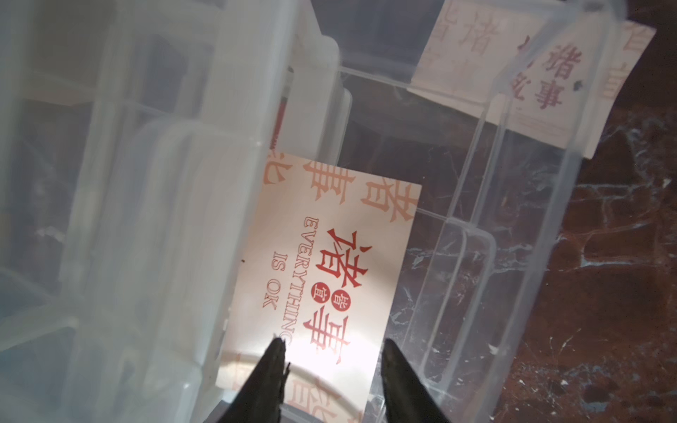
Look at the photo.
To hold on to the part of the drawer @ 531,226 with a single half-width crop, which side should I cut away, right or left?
Left.
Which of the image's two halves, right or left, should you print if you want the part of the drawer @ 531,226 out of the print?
Left.
